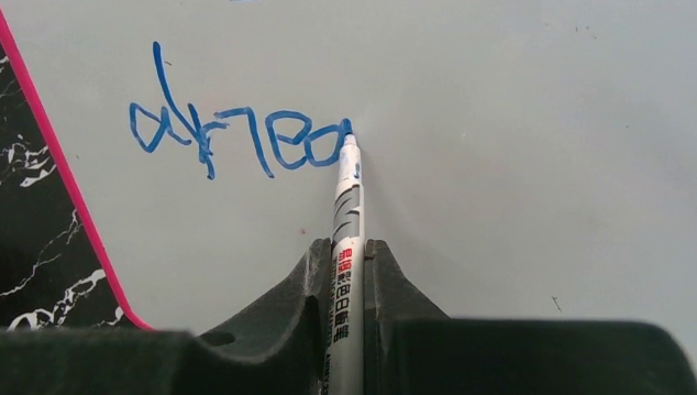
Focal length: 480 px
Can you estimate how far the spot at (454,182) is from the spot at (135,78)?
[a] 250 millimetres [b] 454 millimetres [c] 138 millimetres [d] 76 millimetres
c
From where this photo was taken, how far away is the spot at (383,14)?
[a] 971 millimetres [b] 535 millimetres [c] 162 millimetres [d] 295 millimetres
c
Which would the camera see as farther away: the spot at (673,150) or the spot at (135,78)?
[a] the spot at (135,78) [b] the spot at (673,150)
a
